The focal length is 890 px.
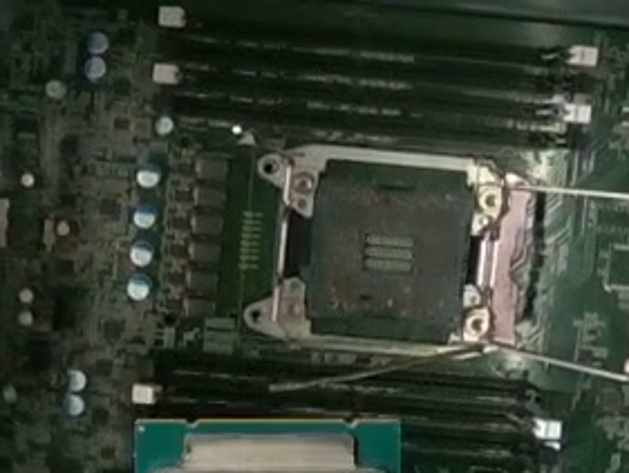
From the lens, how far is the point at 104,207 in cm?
32.6

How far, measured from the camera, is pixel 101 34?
317 mm

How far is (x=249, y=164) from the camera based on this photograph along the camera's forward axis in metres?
0.33

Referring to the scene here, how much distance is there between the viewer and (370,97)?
0.34 metres

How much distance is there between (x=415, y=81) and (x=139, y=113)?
0.10 meters

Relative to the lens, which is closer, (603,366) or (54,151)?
(54,151)

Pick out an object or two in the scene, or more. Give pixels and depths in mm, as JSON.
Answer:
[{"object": "motherboard", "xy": [72, 326], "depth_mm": 329}, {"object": "socket", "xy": [395, 243], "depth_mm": 340}]

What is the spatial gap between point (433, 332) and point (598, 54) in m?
0.12

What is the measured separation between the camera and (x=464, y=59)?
338 mm

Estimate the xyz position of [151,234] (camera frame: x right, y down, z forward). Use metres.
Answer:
(-0.062, -0.001, 0.330)

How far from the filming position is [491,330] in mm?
342

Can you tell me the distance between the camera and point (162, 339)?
0.34 metres

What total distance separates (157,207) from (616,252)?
17.6cm

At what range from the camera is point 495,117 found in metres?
0.34

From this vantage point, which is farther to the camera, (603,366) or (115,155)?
(603,366)

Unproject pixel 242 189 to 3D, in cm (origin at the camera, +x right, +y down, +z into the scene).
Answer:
(-2.7, -1.8, 33.4)

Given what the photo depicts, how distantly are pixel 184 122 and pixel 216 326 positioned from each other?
0.08 m
